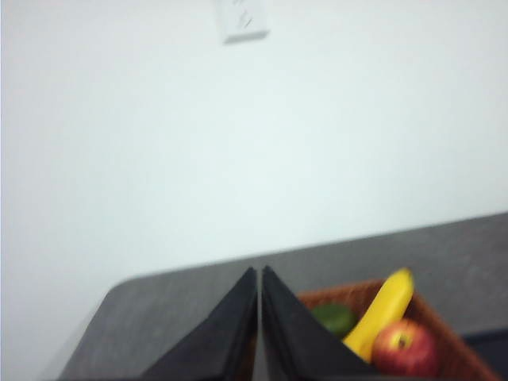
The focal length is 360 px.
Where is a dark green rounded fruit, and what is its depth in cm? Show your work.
Position in the image: (336, 317)
Edges: (324, 305), (350, 330)
Span in pixels = sqrt((350 - 324)^2 + (330 - 305)^2) = 36 px
True span: about 4.6 cm
Depth = focal length * true span / span in pixels = 360 * 4.6 / 36 = 46.0 cm
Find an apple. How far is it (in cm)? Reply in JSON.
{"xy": [405, 351], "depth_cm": 38.7}
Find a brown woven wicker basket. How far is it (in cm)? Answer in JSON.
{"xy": [461, 364], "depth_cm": 38.2}
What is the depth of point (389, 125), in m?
0.761
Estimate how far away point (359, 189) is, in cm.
79.0
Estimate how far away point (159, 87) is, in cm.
68.6
